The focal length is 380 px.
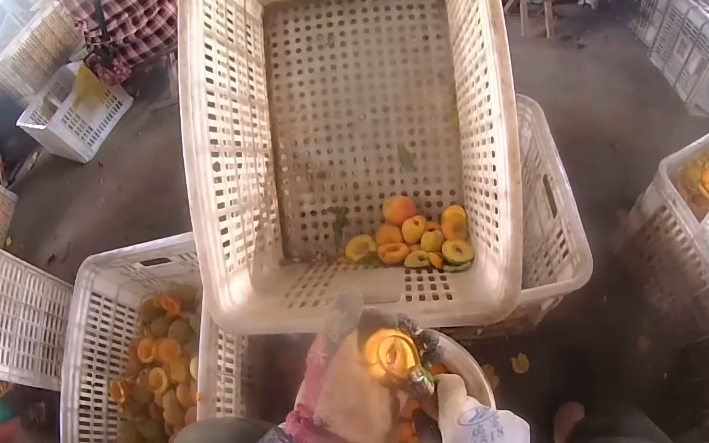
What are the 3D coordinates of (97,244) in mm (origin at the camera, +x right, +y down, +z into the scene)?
(-799, 29, 989)

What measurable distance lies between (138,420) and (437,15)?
3.121 feet

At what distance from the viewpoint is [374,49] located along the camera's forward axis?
0.61 m

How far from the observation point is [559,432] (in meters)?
0.49

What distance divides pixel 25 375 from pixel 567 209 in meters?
1.12

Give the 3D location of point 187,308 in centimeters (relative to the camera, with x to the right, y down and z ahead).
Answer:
(-34.3, 16.5, 71.1)

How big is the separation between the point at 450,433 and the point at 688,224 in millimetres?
527

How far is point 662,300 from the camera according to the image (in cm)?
55.6

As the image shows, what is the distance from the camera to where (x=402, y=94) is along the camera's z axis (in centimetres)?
61.6

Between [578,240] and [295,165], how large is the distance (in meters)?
0.47

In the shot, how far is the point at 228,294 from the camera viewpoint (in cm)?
44.9

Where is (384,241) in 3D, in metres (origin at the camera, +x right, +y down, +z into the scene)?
(0.048, 0.032, 0.613)

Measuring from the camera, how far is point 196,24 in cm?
39.0

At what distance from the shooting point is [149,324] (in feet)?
2.33

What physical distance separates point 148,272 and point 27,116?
4.197ft

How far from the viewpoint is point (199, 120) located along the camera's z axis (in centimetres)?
41.0

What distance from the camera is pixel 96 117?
117.1 centimetres
